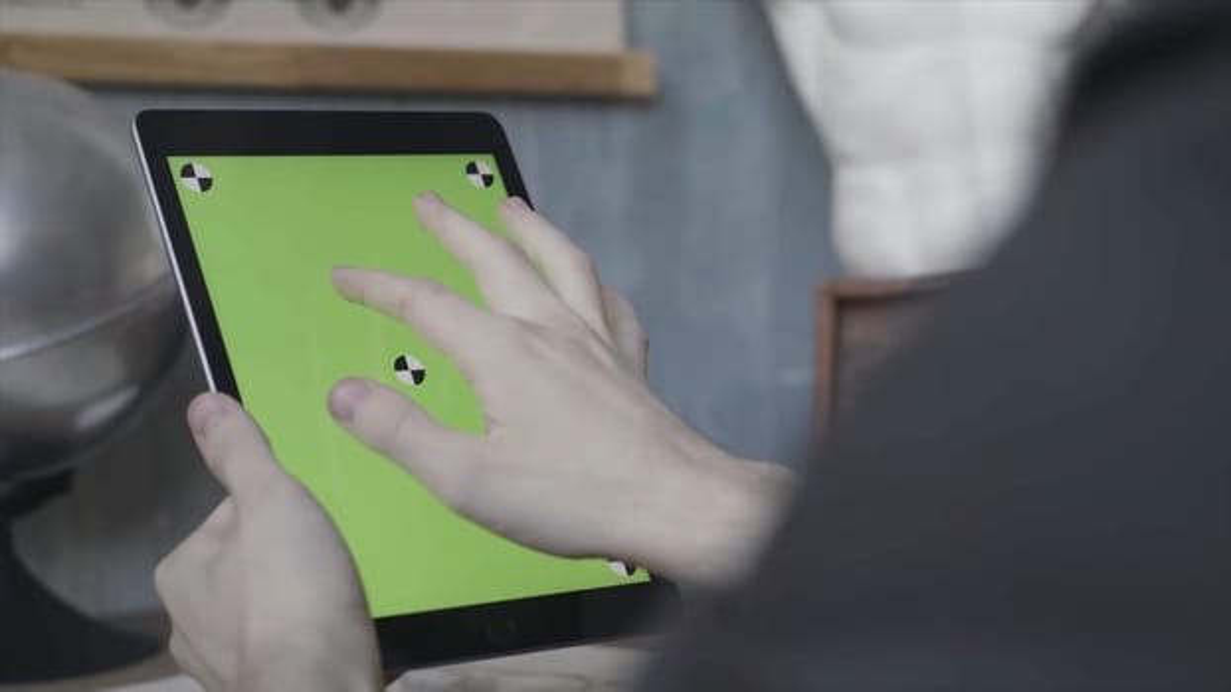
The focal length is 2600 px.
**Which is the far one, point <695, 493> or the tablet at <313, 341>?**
the tablet at <313, 341>

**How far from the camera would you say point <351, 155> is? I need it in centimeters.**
roughly 106 centimeters

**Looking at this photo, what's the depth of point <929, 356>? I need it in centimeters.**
roughly 47 centimeters

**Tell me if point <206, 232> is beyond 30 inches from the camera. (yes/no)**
yes

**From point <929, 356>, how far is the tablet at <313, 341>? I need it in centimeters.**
roughly 56 centimeters

